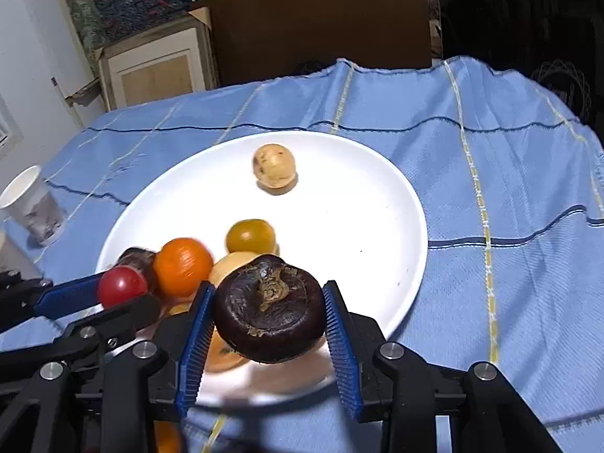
The real width of the dark wrinkled fruit is roughly four centimetres.
Measured from the camera, the dark wrinkled fruit is ten centimetres away.
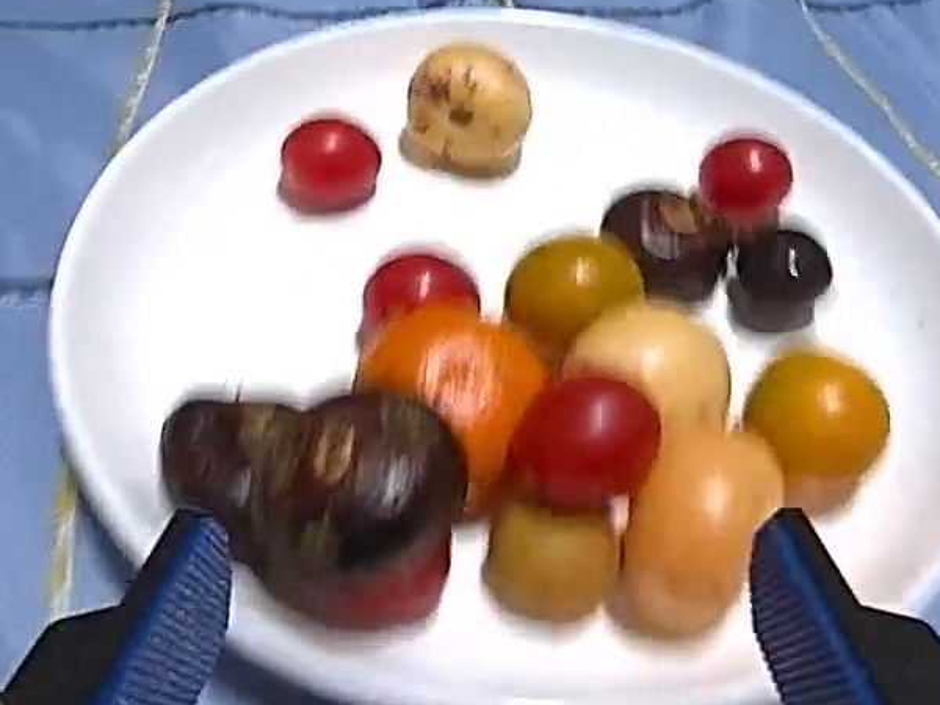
The real width of the dark plum is roughly three centimetres.
Measured from the camera, the red tomato is nineteen centimetres away.
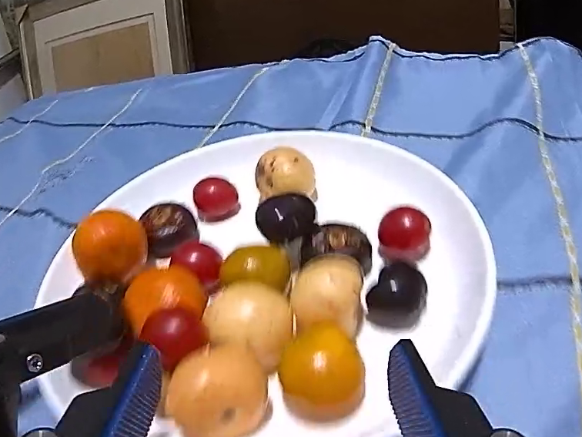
The real width of the yellow tomato is roughly four centimetres.
Measured from the camera, the peach-colored round fruit is eighteen centimetres away.
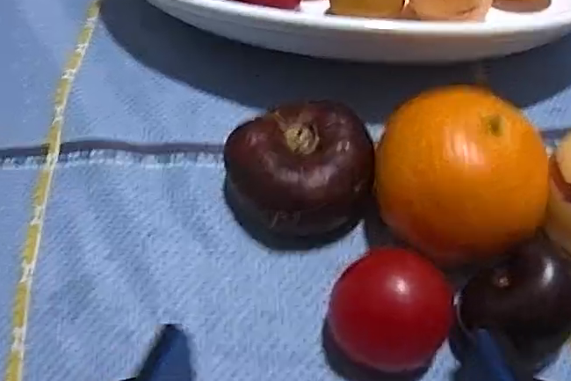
Measured from the camera, the red tomato is eleven centimetres away.
